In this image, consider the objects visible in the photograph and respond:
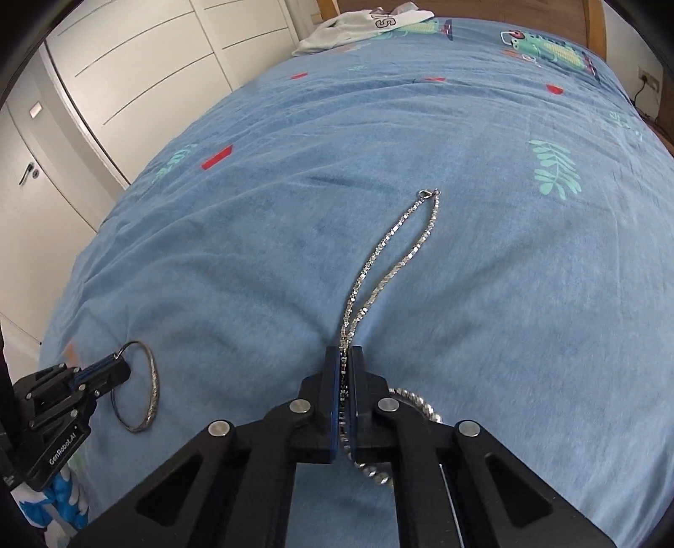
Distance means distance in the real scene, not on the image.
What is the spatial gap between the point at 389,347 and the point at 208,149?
0.354 m

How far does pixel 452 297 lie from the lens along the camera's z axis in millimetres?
112

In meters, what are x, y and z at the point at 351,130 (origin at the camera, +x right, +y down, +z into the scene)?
(0.008, -0.147, 0.212)

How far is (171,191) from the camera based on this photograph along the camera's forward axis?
0.835 feet

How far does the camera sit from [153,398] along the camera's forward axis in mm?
125

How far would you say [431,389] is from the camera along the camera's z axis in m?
0.094

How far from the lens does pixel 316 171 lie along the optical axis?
0.182 metres

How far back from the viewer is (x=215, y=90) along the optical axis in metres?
0.869

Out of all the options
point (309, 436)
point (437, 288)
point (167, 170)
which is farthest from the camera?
point (167, 170)

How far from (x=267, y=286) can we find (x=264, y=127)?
0.246 metres

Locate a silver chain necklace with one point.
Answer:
(404,235)

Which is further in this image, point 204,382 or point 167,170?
point 167,170

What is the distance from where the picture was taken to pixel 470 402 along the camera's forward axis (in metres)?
0.087

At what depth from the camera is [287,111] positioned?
0.286 metres

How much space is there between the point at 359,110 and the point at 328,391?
0.276m

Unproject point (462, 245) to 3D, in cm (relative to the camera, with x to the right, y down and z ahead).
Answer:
(6.2, -2.2, 12.4)

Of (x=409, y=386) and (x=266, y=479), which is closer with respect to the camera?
(x=266, y=479)

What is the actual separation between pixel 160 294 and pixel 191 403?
9.6cm
